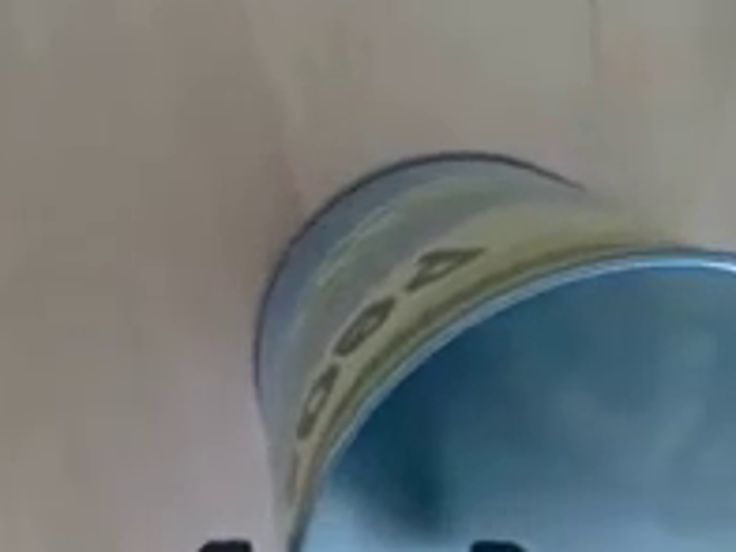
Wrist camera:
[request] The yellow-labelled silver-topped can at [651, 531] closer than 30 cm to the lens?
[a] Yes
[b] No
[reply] a
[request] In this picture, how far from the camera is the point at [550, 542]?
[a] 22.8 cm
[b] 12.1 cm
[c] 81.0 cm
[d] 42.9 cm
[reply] b
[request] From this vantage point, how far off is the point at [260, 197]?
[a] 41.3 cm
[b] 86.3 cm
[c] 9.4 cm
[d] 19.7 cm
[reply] d
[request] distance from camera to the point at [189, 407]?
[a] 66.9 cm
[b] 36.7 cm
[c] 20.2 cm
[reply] c
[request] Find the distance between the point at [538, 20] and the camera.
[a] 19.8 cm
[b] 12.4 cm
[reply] a
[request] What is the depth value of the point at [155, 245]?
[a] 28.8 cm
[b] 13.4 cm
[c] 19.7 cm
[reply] c
